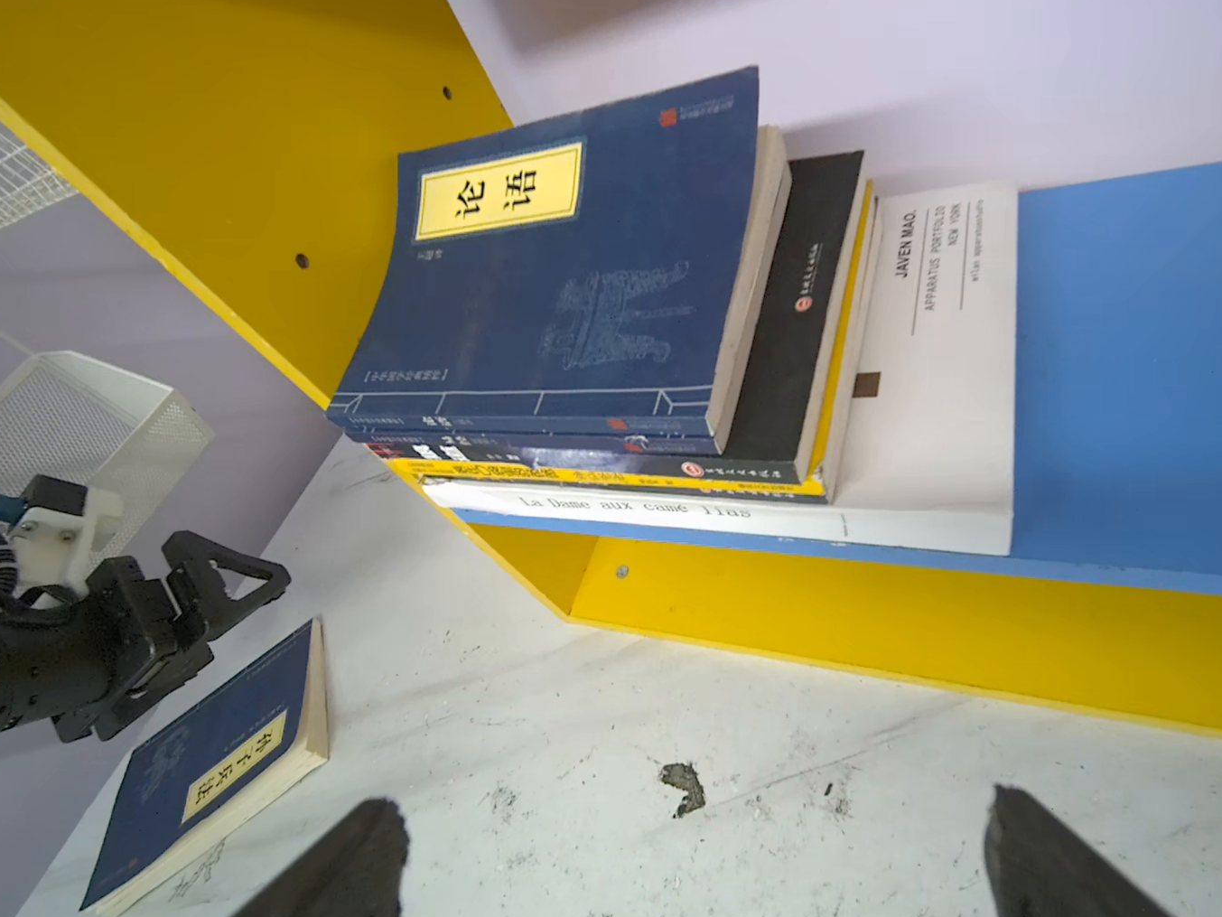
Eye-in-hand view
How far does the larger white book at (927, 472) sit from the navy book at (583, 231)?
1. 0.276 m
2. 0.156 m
2
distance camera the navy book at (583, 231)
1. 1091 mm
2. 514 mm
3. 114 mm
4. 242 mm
4
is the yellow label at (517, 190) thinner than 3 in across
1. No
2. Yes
2
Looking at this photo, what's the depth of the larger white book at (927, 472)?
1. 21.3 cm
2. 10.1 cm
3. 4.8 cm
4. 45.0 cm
1
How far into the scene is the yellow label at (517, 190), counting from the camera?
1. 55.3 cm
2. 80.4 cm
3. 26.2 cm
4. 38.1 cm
3
